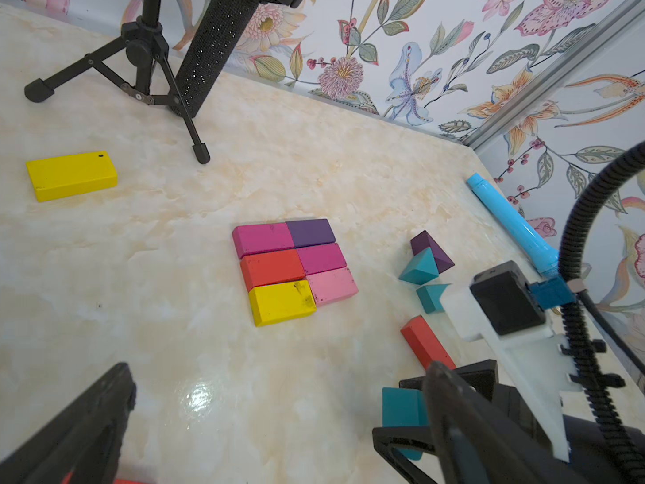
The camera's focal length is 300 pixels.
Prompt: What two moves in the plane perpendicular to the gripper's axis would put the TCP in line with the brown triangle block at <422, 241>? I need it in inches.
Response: It's 8 in right and 5 in down.

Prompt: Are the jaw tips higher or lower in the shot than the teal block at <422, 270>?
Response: The jaw tips are lower in the shot.

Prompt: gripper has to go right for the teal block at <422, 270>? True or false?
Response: true

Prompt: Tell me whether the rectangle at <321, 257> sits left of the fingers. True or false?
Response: false

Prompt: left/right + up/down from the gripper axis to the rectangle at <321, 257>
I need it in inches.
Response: Shift 2 in right and 4 in down.

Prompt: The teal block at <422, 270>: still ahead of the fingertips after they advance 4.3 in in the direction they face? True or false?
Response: true

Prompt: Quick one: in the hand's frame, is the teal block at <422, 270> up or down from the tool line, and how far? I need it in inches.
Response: Go 5 in down.

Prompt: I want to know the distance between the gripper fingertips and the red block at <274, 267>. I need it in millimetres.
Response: It measures 194 mm.

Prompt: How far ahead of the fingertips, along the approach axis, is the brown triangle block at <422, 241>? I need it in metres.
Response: About 0.29 m.

